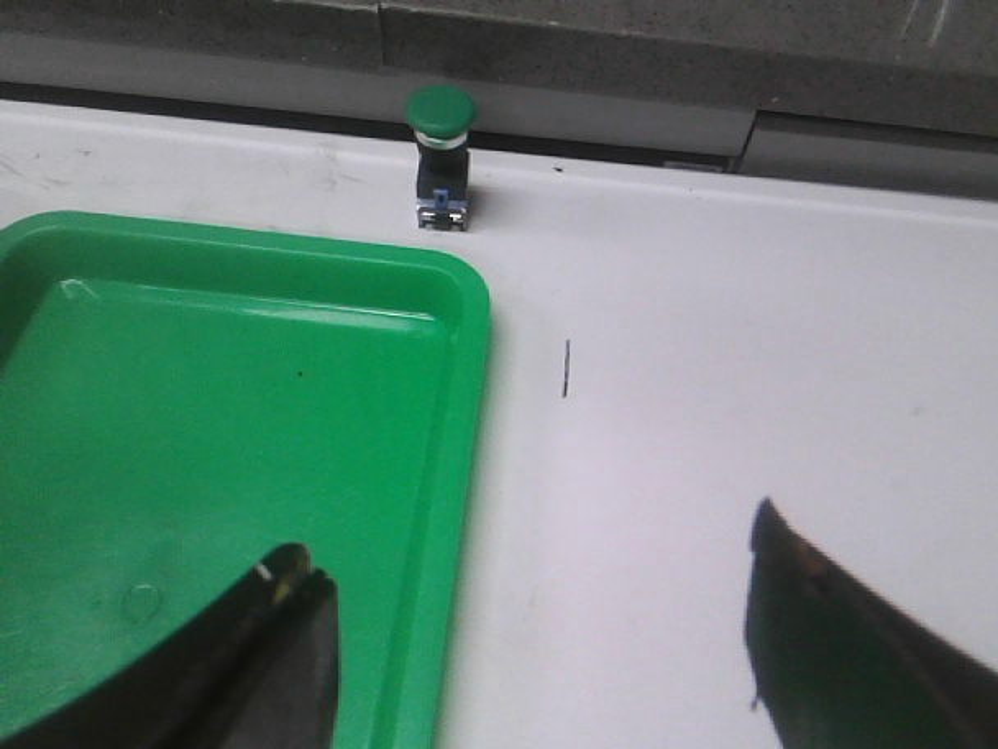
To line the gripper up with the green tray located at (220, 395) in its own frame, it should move 15.5 cm left and 8.1 cm down.
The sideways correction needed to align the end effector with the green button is 4.9 cm left.
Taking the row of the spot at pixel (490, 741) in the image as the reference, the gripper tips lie above it.
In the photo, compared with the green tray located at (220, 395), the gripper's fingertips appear lower.
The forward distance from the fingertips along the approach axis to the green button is 35.8 cm.
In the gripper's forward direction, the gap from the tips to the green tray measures 27.8 cm.
